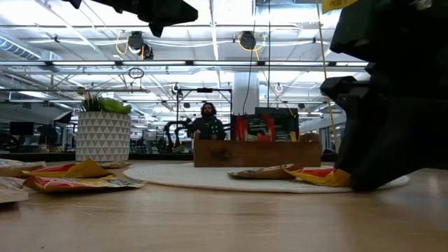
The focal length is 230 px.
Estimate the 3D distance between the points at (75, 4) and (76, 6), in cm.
0.5
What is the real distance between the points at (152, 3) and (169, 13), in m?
0.031
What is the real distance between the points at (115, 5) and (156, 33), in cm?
8.8
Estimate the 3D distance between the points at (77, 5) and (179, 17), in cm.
17.3
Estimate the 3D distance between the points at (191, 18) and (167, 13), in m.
0.044
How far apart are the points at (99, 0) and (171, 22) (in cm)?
12.1
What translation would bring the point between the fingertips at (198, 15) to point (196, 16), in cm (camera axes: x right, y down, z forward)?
-0.3, 0.6, -0.6
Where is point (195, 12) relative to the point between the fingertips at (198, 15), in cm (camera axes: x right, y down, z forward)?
-0.4, 0.1, -0.9
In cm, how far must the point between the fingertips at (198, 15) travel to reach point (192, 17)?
1.3
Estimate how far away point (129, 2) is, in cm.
37.0
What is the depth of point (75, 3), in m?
0.382
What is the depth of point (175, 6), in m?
0.376
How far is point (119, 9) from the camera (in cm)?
39.6
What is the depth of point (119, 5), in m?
0.379
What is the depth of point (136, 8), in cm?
36.9
